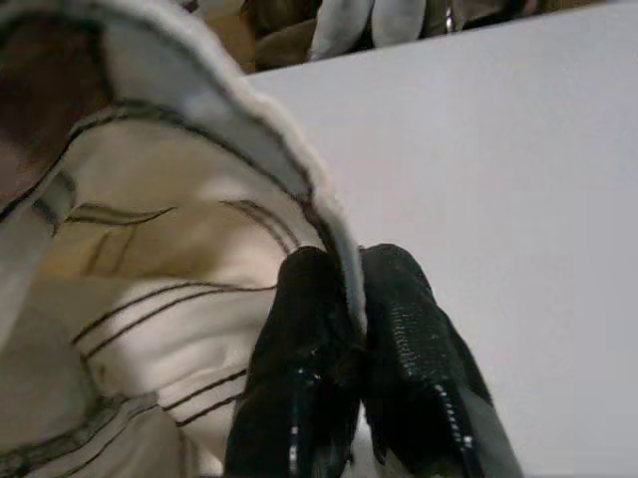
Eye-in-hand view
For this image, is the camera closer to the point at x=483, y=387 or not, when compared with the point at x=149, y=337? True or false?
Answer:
true
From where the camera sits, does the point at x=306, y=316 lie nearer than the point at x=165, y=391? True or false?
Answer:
true
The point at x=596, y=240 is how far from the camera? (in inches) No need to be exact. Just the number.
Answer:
8
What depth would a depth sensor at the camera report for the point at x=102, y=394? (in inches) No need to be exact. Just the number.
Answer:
4
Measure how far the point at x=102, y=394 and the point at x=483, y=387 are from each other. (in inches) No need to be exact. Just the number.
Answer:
4
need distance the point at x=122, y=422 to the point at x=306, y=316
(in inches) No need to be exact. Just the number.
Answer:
3
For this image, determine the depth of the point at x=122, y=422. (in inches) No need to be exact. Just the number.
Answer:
4
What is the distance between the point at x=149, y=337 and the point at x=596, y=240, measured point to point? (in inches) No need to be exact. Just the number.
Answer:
8
